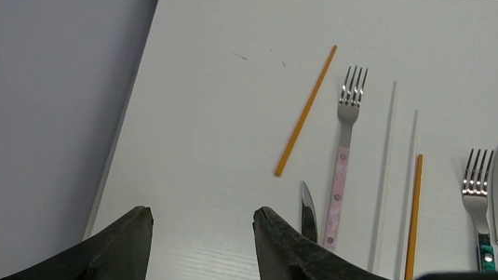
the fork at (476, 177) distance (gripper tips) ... 365 millimeters
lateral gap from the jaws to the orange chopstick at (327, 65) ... 144 millimeters to the right
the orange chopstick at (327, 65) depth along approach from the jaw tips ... 297 millimeters
